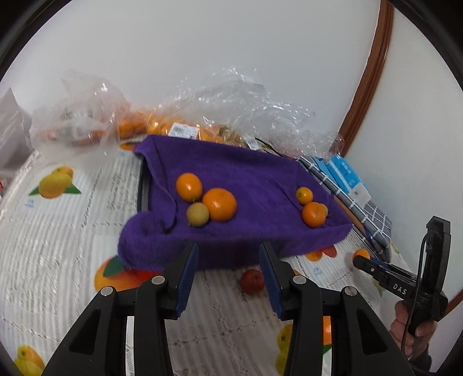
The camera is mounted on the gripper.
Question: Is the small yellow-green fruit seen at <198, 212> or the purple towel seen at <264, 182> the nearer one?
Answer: The small yellow-green fruit.

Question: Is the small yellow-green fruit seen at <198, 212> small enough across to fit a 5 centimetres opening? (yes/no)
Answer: Yes.

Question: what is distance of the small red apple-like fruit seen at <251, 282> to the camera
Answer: 14.7 centimetres.

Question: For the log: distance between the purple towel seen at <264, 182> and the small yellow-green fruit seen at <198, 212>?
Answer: 18.0 centimetres.

